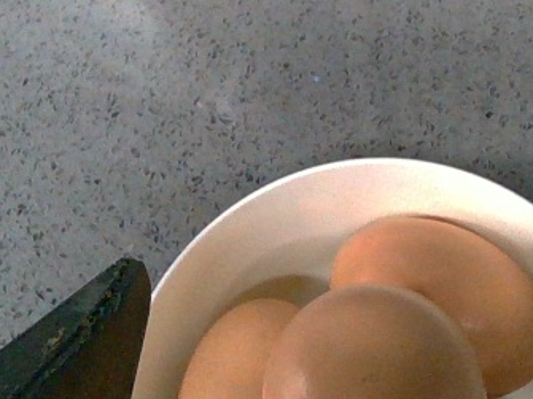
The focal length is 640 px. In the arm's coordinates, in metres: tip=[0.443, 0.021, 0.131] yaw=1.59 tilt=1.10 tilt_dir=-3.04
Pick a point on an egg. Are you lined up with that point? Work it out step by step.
Egg: pixel (374, 388)
Spot straight below the gripper: (398, 303)
Gap right in the picture ≈ -0.004 m
Gap up in the picture ≈ -0.015 m
Picture right, in the arm's axes = (cos(yaw), sin(yaw)) = (cos(1.59), sin(1.59)) = (-0.019, 1.000)
Picture up, in the arm's axes = (-sin(yaw), cos(yaw)) = (-1.000, -0.019)
Move = gap right · picture right + gap up · picture up = -0.004 · (-0.019, 1.000) + (-0.015) · (-1.000, -0.019) = (0.015, -0.004) m
Goal = tip + move = (0.443, 0.021) + (0.015, -0.004) = (0.458, 0.017) m
Length of the move = √(0.015² + (-0.004)²) = 0.016 m
Lined up (within 0.02 m)? 0.016 < 0.02, so yes
